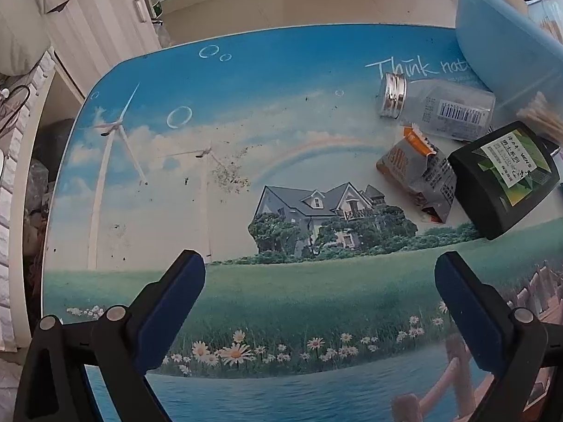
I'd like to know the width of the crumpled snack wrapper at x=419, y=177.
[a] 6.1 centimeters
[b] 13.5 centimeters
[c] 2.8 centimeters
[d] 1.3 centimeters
c
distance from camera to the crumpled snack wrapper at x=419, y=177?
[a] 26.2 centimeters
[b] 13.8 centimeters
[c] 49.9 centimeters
b
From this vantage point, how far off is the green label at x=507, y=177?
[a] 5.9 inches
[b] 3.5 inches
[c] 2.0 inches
a
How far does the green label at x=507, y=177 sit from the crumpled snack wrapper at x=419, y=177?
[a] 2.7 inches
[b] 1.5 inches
a
